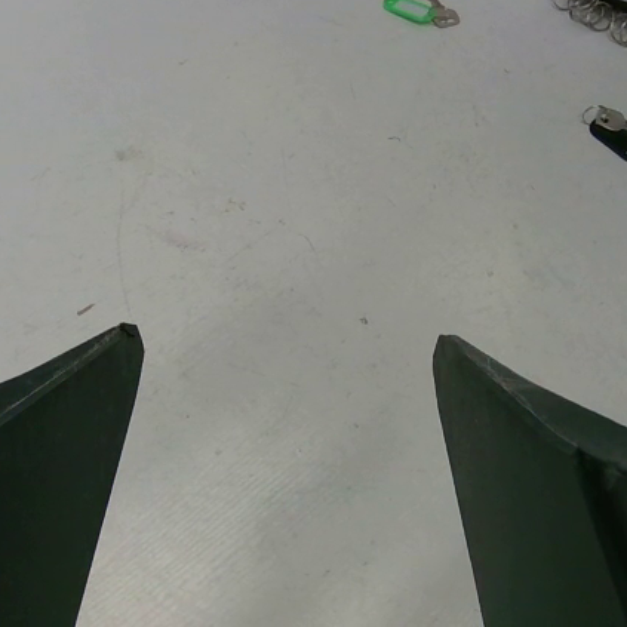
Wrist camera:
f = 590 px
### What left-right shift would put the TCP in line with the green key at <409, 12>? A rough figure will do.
9 centimeters to the right

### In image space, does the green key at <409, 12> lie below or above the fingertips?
above

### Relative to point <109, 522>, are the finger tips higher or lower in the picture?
higher

